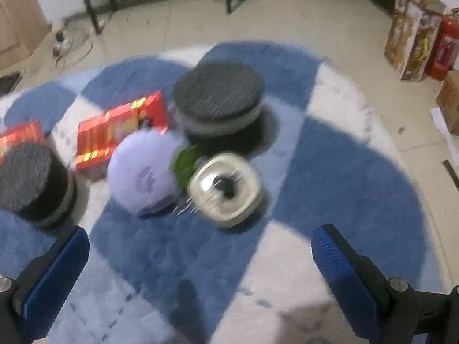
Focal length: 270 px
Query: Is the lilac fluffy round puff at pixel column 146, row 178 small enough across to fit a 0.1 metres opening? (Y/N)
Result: Y
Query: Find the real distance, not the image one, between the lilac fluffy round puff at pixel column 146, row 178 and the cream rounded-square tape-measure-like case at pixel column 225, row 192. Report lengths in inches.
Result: About 2.2 inches apart.
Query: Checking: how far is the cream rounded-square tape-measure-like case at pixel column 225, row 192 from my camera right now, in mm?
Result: I'd estimate 175 millimetres.
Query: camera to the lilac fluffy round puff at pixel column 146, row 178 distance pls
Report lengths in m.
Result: About 0.189 metres.
